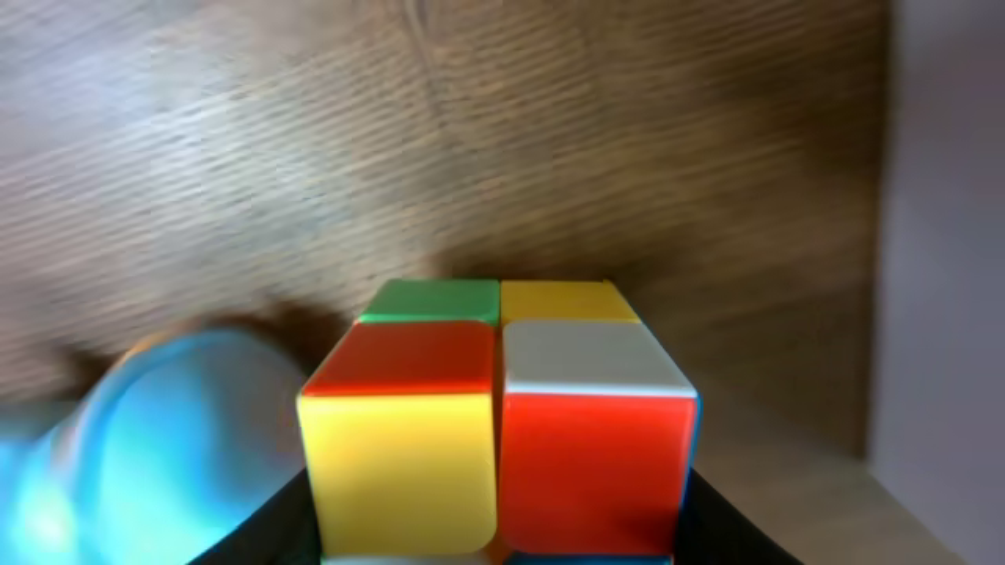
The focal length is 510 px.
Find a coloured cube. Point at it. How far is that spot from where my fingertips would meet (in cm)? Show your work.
Where the fingertips would meet: pixel (497, 463), depth ≈ 9.5 cm
Coloured cube: pixel (536, 298), depth ≈ 10.3 cm
Ahead = object depth - fingertip depth = 10.3 - 9.5 = 0.8 cm
Right of the fingertips ≈ 0.8 cm
Down from the fingertips ≈ -3.1 cm
Distance = √(ahead² + right² + down²) = √(0.8² + 0.8² + (-3.1)²) = 3.3 cm
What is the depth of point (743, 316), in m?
0.131
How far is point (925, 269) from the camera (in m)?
0.113
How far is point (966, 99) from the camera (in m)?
0.096
